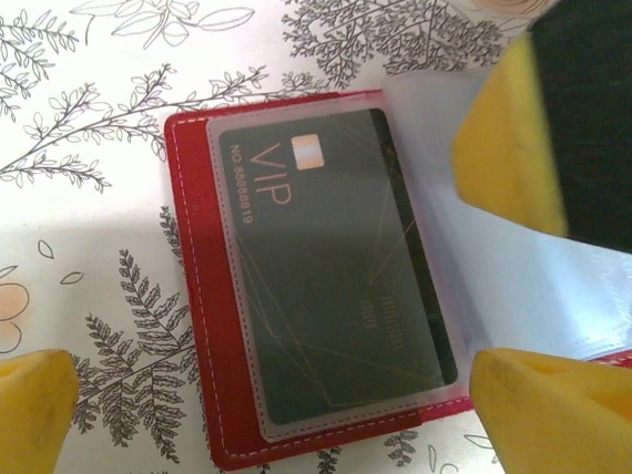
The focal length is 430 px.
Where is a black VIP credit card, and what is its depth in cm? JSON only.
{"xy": [347, 325], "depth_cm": 12.2}
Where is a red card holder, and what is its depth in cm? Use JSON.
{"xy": [238, 446], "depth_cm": 11.6}
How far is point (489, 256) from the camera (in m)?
0.130
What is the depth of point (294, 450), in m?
0.116
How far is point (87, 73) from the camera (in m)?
0.146
